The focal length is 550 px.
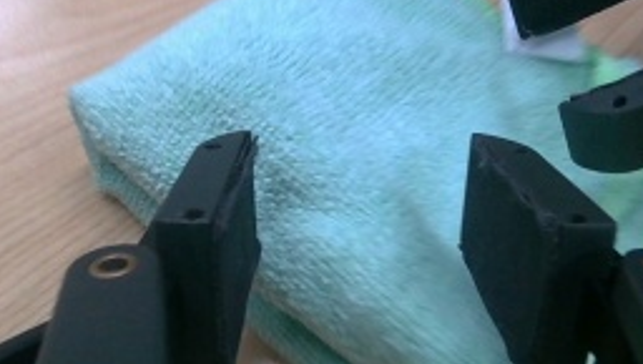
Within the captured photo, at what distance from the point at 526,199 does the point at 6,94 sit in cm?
14.6

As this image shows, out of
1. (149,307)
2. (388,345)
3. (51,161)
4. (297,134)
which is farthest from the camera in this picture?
(51,161)

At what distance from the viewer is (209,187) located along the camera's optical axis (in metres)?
0.084

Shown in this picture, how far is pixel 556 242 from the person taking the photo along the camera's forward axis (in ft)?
0.239

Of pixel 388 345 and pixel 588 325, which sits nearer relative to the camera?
pixel 588 325

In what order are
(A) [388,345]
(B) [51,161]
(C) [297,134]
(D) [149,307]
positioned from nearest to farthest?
(D) [149,307]
(A) [388,345]
(C) [297,134]
(B) [51,161]

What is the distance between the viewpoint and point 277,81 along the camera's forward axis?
0.131m

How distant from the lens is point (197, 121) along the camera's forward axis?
4.55 inches

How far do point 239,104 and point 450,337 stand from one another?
0.218ft

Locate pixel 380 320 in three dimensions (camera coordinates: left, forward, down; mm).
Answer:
(-11, 102, 26)

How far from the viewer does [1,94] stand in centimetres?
15.7

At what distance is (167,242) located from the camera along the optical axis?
0.248ft

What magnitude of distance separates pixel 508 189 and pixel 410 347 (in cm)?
3.5

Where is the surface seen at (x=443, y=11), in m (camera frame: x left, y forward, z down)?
(-0.037, 0.164, -0.051)

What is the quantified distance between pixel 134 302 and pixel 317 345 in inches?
2.36

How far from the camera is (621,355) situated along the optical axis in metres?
0.069

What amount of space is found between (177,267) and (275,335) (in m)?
0.050

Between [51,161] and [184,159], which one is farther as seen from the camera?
[51,161]

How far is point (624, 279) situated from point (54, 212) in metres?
0.126

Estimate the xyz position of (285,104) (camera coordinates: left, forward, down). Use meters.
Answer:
(0.009, 0.128, -0.018)

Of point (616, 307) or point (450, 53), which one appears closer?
point (616, 307)

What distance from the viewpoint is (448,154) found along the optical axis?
0.129 m

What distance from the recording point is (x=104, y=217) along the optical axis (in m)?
0.138
